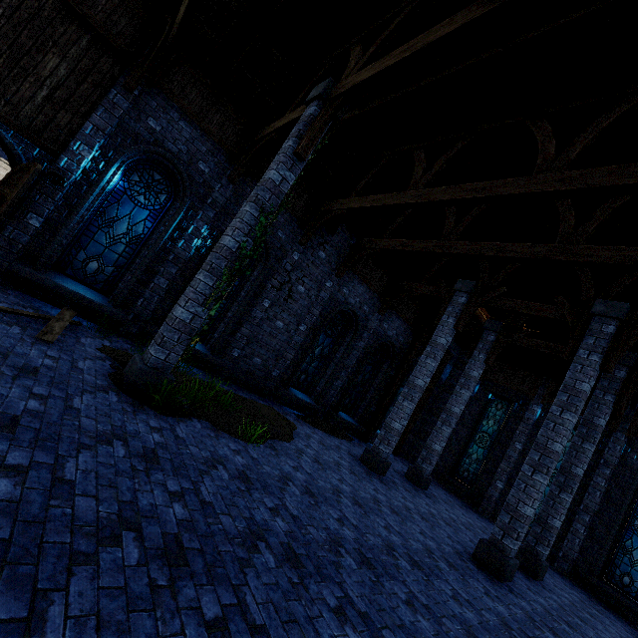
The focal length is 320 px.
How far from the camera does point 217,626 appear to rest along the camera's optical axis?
7.92 ft

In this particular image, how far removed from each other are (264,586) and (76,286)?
809 cm

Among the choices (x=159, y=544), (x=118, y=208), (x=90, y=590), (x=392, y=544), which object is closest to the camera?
(x=90, y=590)

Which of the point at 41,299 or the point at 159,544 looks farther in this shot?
the point at 41,299

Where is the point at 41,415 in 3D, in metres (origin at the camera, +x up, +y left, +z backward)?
(-1.08, 3.13, -3.60)

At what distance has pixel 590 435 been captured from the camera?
31.4 ft

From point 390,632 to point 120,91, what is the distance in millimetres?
11079

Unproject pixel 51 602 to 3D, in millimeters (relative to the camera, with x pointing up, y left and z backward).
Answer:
(-1741, 1643, -1958)

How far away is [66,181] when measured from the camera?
24.0 feet

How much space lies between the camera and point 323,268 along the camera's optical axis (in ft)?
39.2

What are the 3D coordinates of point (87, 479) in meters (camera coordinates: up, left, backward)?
(-1.55, 2.23, -3.07)

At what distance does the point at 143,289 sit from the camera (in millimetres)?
8750

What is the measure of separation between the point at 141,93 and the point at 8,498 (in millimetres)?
8939

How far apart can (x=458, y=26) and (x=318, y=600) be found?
22.6 ft

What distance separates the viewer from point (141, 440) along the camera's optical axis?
4.28m

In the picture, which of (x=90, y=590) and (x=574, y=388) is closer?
(x=90, y=590)

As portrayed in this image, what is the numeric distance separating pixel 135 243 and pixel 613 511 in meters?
18.8

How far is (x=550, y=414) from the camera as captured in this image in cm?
795

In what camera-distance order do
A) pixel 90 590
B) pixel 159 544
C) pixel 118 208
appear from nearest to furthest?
pixel 90 590 → pixel 159 544 → pixel 118 208

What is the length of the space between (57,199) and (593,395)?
51.6 feet

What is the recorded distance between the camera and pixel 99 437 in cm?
382

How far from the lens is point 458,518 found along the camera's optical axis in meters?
10.8
